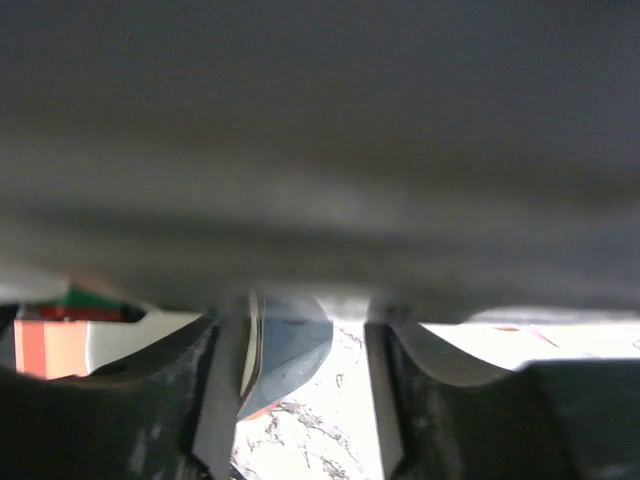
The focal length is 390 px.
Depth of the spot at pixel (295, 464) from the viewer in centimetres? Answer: 34.3 centimeters
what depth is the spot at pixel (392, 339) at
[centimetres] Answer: 9.4 centimeters
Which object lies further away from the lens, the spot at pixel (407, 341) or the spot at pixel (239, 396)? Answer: the spot at pixel (239, 396)
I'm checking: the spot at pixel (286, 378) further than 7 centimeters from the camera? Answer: yes
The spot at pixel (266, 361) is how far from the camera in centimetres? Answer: 13.6 centimeters
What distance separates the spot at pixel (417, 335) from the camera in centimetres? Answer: 9.6 centimeters
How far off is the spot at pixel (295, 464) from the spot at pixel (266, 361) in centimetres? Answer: 25.9 centimeters
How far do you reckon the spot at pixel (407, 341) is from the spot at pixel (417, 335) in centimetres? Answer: 0.6 centimeters
